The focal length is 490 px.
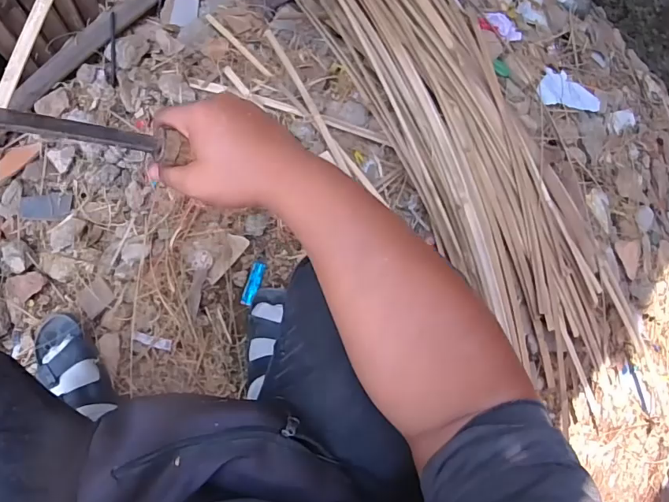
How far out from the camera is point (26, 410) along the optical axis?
0.34 metres

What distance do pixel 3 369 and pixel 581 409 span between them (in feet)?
3.22

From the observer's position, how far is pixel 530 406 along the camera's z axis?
30.1 centimetres

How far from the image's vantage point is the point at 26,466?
0.995 ft

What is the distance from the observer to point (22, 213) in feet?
2.16

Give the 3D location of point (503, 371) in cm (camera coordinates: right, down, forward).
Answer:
(11.9, 7.5, 30.9)

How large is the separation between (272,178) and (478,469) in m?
0.24

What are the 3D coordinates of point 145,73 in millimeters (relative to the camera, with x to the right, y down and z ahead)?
(-305, -317, 757)

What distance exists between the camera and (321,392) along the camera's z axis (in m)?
0.40

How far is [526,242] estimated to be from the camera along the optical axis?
0.82 meters

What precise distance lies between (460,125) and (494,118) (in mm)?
75

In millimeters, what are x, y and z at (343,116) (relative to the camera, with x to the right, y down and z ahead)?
(25, -232, 830)

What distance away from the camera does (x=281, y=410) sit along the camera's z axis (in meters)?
0.38

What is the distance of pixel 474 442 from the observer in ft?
0.94

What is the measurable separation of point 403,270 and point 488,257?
555 mm

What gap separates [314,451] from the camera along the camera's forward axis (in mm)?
371
